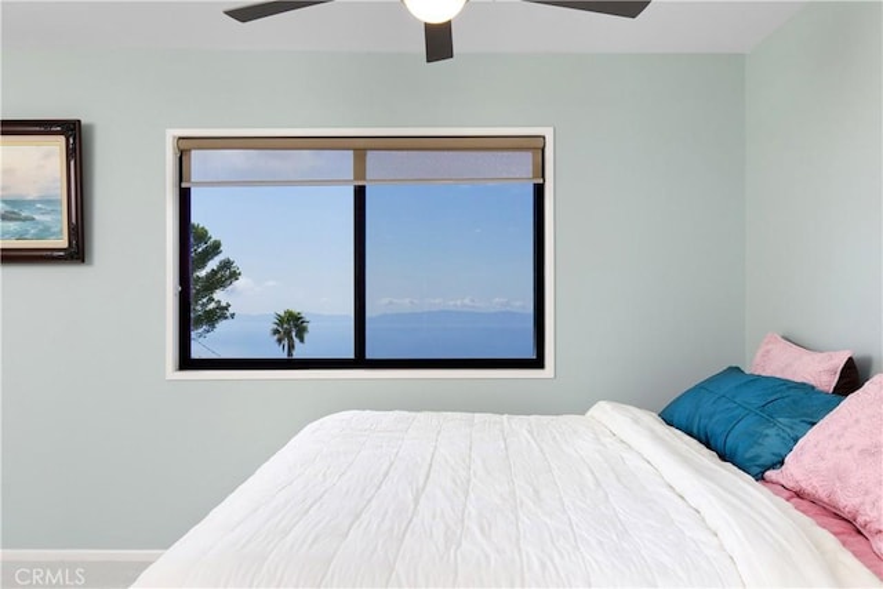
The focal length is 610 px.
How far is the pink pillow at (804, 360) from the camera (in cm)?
210.0
